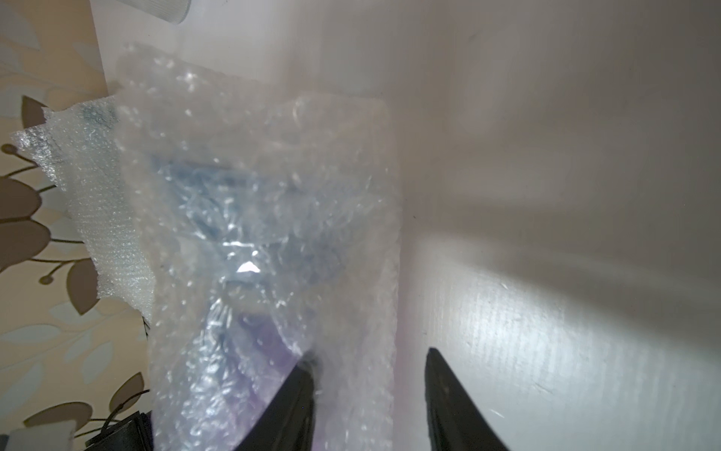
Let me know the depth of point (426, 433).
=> It's 0.154 metres away.
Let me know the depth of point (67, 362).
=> It's 0.544 metres away.
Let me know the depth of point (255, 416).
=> It's 0.101 metres away.
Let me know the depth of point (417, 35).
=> It's 0.117 metres away.
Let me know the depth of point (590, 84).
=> It's 0.087 metres away.
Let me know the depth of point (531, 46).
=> It's 0.094 metres away.
